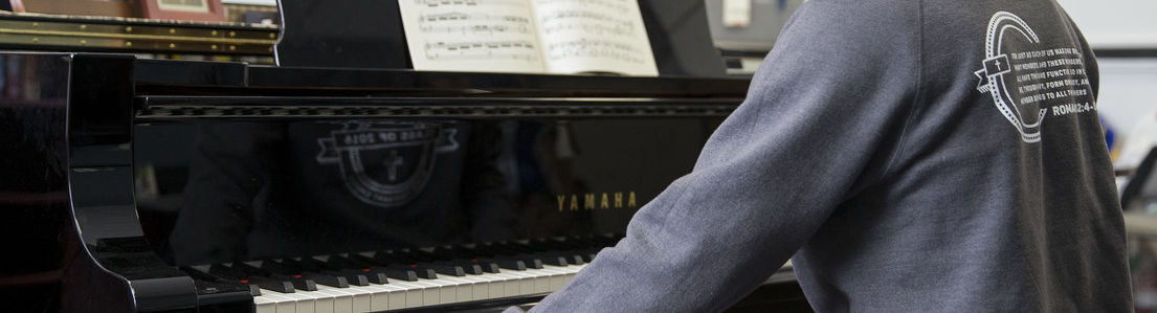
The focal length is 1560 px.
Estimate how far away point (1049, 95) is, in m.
2.311
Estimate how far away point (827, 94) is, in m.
2.147
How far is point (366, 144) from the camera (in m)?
3.066
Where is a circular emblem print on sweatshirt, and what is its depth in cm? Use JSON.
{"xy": [1002, 75], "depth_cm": 222.7}
